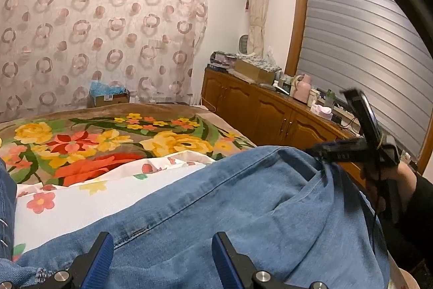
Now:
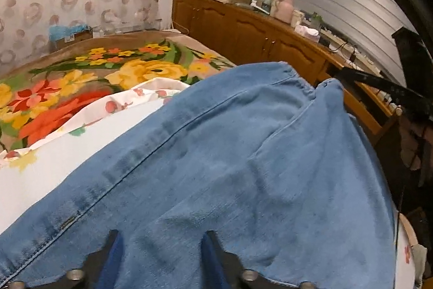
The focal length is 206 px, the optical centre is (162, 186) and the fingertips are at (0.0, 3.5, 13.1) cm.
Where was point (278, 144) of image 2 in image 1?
[294, 205]
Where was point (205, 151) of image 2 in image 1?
[236, 203]
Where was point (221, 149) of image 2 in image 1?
[247, 203]
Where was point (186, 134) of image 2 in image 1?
[224, 188]
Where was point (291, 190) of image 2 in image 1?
[303, 235]
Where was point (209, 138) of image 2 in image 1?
[240, 194]
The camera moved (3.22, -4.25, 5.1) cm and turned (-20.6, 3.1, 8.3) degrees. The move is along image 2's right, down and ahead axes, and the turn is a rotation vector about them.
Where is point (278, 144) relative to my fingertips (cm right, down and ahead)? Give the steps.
Same point in image 1: (294, 205)
Lens distortion: too large to triangulate
Estimated depth ≈ 16.1 cm
Right of the camera ≈ 10.5 cm
Down from the camera ≈ -3.8 cm
From the fingertips = (right, down, depth) - fingertips = (10.5, -3.8, 16.1) - (0.0, 3.5, 13.1) = (10.5, -7.3, 3.0) cm
Between the fingers? no
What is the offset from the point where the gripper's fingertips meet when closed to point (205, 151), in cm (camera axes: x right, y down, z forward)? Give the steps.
Same point in image 1: (236, 203)
Lens distortion: small
With the camera's turn undone = (236, 203) rotated by (20.6, -3.1, -8.3) degrees = (223, 117)
Disparity in y = 117 - 151 = -34 px
Pixels from centre = 117 - 186 = -69 px
Depth = (focal length · move down - pixels from centre · move ahead) / disparity = (206 · (-4.25) - (-69) · 5.1) / (-34) = (-875.5 - (-351.9)) / (-34) = -523.6 / (-34) = 15.4 cm
Right of the camera = (x - centre x) · depth / focal length = (205 - 162) · 15.4 / 206 = 3.2 cm
Down from the camera = (y - centre y) · depth / focal length = (151 - 186) · 15.4 / 206 = -2.6 cm
From the fingertips = (right, down, depth) - fingertips = (3.2, -2.6, 15.4) - (0.0, 3.5, 13.1) = (3.2, -6.1, 2.3) cm
Between the fingers? no
